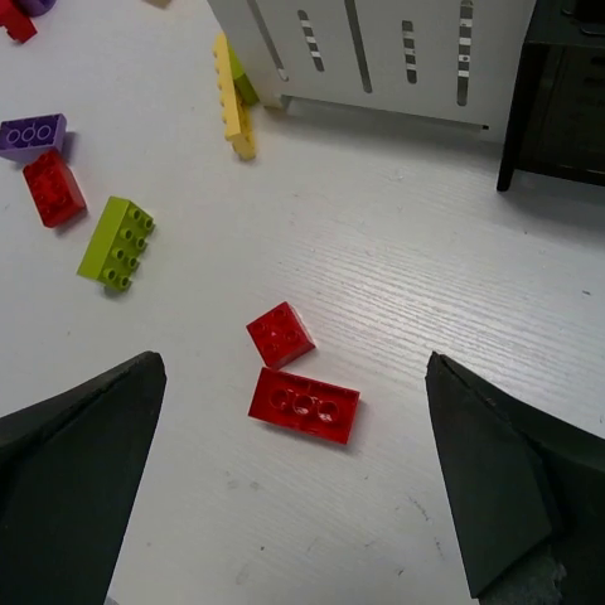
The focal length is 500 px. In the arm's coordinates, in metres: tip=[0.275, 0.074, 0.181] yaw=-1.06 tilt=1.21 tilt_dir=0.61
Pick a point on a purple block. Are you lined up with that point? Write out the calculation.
Purple block: at (25, 139)
Where the gripper would land, going straight down: (372, 419)
Error right in the picture ~ -0.290 m
Error up in the picture ~ 0.236 m
Picture right, in the arm's axes = (cos(yaw), sin(yaw)) = (cos(-1.06), sin(-1.06)) = (0.489, -0.872)
Picture up, in the arm's axes = (-sin(yaw), cos(yaw)) = (0.872, 0.489)
Move = error right * picture right + error up * picture up = -0.290 * (0.489, -0.872) + 0.236 * (0.872, 0.489) = (0.064, 0.368) m
Goal = tip + move = (0.275, 0.074) + (0.064, 0.368) = (0.339, 0.442) m
Length of the move = sqrt(0.064**2 + 0.368**2) = 0.374 m
Lined up (within 0.02 m)? 0.374 >= 0.02, so no
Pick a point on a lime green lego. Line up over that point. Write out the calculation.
Lime green lego: at (117, 242)
Where the gripper would land, going straight down: (372, 419)
Error right in the picture ~ -0.179 m
Error up in the picture ~ 0.125 m
Picture right, in the arm's axes = (cos(yaw), sin(yaw)) = (cos(-1.06), sin(-1.06)) = (0.489, -0.872)
Picture up, in the arm's axes = (-sin(yaw), cos(yaw)) = (0.872, 0.489)
Move = error right * picture right + error up * picture up = -0.179 * (0.489, -0.872) + 0.125 * (0.872, 0.489) = (0.021, 0.217) m
Goal = tip + move = (0.275, 0.074) + (0.021, 0.217) = (0.296, 0.291) m
Length of the move = sqrt(0.021**2 + 0.217**2) = 0.218 m
Already lined up (within 0.02 m)? 0.218 >= 0.02, so no
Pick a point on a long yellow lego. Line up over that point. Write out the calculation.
Long yellow lego: at (235, 114)
Where the gripper would land, going straight down: (372, 419)
Error right in the picture ~ -0.089 m
Error up in the picture ~ 0.214 m
Picture right, in the arm's axes = (cos(yaw), sin(yaw)) = (cos(-1.06), sin(-1.06)) = (0.489, -0.872)
Picture up, in the arm's axes = (-sin(yaw), cos(yaw)) = (0.872, 0.489)
Move = error right * picture right + error up * picture up = -0.089 * (0.489, -0.872) + 0.214 * (0.872, 0.489) = (0.143, 0.182) m
Goal = tip + move = (0.275, 0.074) + (0.143, 0.182) = (0.418, 0.256) m
Length of the move = sqrt(0.143**2 + 0.182**2) = 0.231 m
Already lined up (within 0.02 m)? 0.231 >= 0.02, so no
